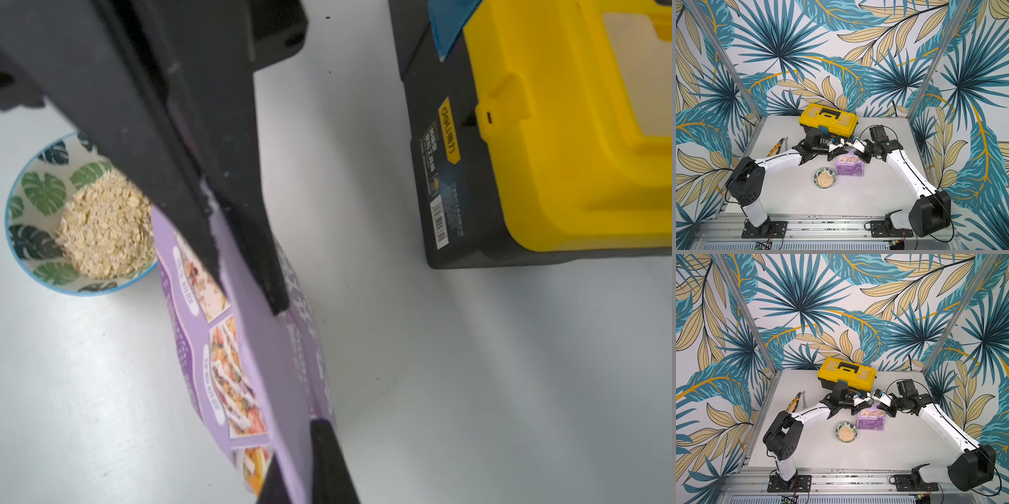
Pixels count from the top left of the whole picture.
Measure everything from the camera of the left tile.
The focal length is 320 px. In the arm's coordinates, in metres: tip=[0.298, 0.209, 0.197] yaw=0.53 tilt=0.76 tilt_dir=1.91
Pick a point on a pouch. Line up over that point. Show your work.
Pouch: at (251, 366)
Going straight down, the gripper lands at: (268, 379)
Gap right in the image ≈ -0.018 m
Gap up in the image ≈ 0.019 m
Image right, in the arm's axes = (cos(yaw), sin(yaw)) = (cos(0.53), sin(0.53)) = (0.863, 0.506)
Image up, in the arm's axes = (-sin(yaw), cos(yaw)) = (-0.506, 0.863)
Move = gap right × image right + gap up × image up = -0.018 × (0.863, 0.506) + 0.019 × (-0.506, 0.863) = (-0.025, 0.007) m
Target = tip + move = (0.298, 0.209) + (-0.025, 0.007) = (0.273, 0.216) m
Distance to move = √((-0.025)² + 0.007²) = 0.026 m
Lined up before moving (within 0.02 m)? 0.026 ≥ 0.02, so no
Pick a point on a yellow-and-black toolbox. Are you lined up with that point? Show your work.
Yellow-and-black toolbox: at (600, 116)
Going straight down, the gripper lands at: (268, 379)
Gap right in the image ≈ 0.136 m
Gap up in the image ≈ 0.120 m
Image right, in the arm's axes = (cos(yaw), sin(yaw)) = (cos(0.53), sin(0.53)) = (0.863, 0.506)
Image up, in the arm's axes = (-sin(yaw), cos(yaw)) = (-0.506, 0.863)
Move = gap right × image right + gap up × image up = 0.136 × (0.863, 0.506) + 0.120 × (-0.506, 0.863) = (0.057, 0.172) m
Target = tip + move = (0.298, 0.209) + (0.057, 0.172) = (0.355, 0.381) m
Distance to move = √(0.057² + 0.172²) = 0.181 m
Lined up (within 0.02 m)? 0.181 ≥ 0.02, so no
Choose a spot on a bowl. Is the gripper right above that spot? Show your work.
Bowl: at (24, 246)
Going straight down, the gripper lands at: (268, 379)
Gap right in the image ≈ -0.178 m
Gap up in the image ≈ 0.086 m
Image right, in the arm's axes = (cos(yaw), sin(yaw)) = (cos(0.53), sin(0.53)) = (0.863, 0.506)
Image up, in the arm's axes = (-sin(yaw), cos(yaw)) = (-0.506, 0.863)
Move = gap right × image right + gap up × image up = -0.178 × (0.863, 0.506) + 0.086 × (-0.506, 0.863) = (-0.197, -0.016) m
Target = tip + move = (0.298, 0.209) + (-0.197, -0.016) = (0.101, 0.193) m
Distance to move = √((-0.197)² + (-0.016)²) = 0.198 m
Lined up (within 0.02 m)? 0.198 ≥ 0.02, so no
